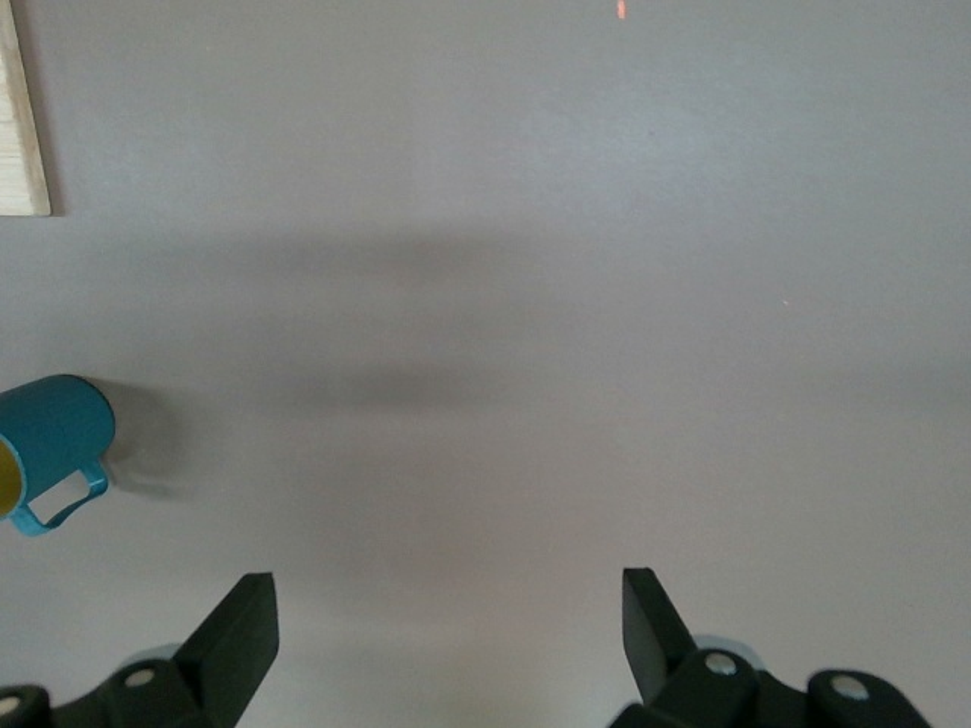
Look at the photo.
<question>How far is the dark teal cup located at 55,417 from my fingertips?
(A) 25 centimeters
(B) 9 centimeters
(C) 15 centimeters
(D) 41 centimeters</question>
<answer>D</answer>
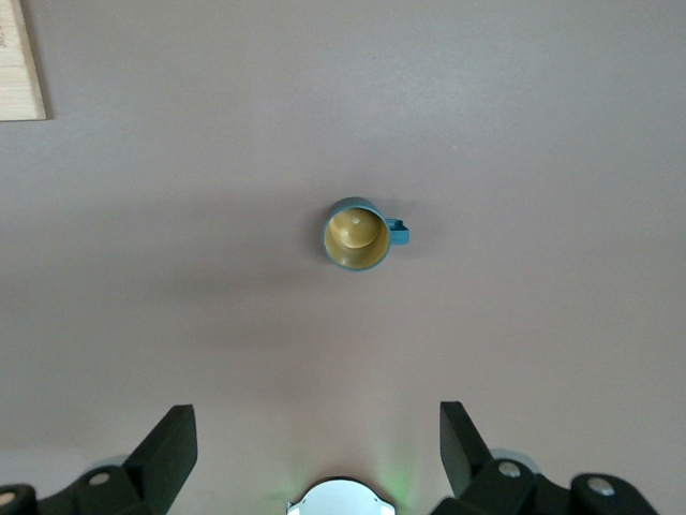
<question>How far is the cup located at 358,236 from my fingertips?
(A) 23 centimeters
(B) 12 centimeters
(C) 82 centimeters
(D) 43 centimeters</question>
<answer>D</answer>
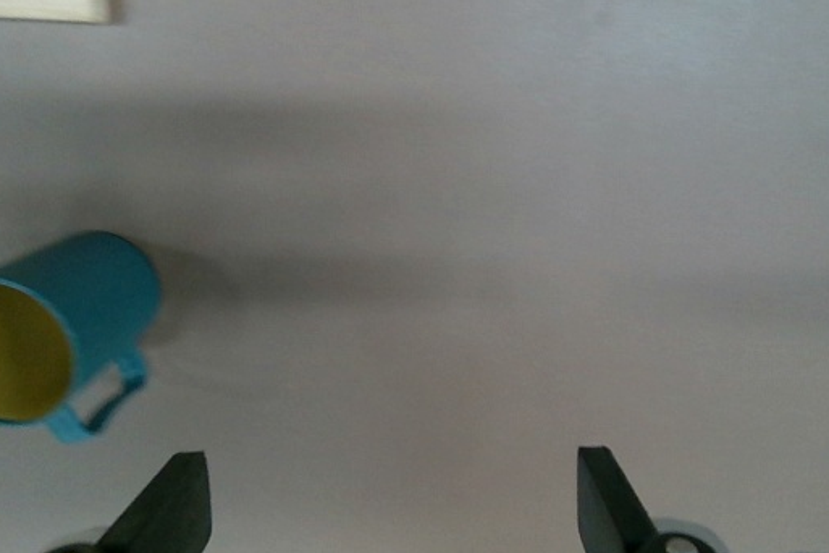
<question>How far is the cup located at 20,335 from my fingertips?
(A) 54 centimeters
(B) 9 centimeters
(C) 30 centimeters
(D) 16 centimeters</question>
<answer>C</answer>
